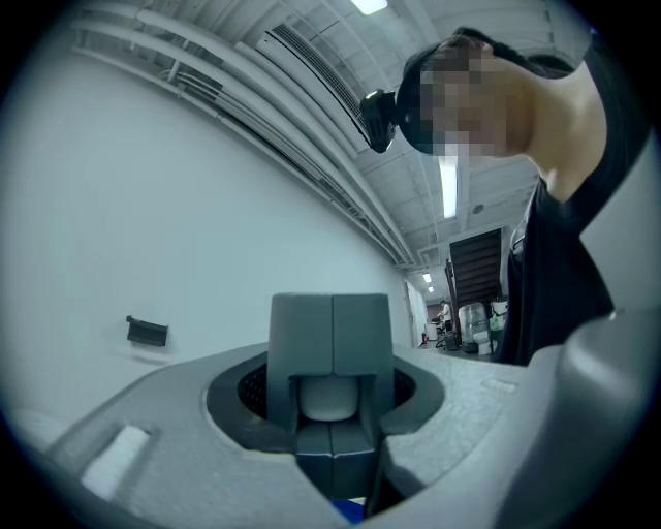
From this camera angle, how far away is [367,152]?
1.503m

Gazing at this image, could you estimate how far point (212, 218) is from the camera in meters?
0.758

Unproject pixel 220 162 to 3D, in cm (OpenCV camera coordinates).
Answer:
(-72.5, -68.3, 84.3)

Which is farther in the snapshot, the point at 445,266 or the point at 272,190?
the point at 445,266

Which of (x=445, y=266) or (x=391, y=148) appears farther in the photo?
(x=445, y=266)

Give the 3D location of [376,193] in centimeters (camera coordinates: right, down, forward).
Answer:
(71.2, -96.8, 205.0)

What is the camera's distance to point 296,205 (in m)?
1.372

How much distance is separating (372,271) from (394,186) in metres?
1.275

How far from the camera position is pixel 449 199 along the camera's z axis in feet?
5.093

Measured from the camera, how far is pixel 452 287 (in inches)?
133.07

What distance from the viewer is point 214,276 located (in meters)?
0.709

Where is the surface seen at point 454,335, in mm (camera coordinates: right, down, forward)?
(3267, 1866, 3081)

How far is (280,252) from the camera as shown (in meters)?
1.095

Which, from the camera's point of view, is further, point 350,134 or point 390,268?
point 390,268

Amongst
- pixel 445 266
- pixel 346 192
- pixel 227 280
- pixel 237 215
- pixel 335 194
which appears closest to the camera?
pixel 227 280

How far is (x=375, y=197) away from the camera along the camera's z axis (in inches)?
65.30

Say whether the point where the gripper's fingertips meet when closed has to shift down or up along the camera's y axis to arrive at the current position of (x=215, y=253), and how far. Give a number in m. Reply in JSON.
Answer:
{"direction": "up", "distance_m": 0.098}

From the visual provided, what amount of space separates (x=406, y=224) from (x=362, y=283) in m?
1.532

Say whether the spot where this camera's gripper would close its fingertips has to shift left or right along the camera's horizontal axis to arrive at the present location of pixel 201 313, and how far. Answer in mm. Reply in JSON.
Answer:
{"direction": "left", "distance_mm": 604}

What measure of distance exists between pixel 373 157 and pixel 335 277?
1425 mm

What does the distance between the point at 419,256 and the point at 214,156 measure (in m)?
3.690

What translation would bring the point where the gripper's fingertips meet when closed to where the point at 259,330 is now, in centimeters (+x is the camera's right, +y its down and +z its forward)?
(-39.2, 34.2, 71.1)

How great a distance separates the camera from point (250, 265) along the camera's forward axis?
89.1 cm

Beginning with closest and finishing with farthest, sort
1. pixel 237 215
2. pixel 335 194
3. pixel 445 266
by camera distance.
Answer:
pixel 237 215
pixel 335 194
pixel 445 266

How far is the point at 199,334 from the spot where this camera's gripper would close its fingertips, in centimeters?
81.2

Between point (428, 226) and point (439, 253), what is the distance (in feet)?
3.134

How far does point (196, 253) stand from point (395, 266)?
12.015ft
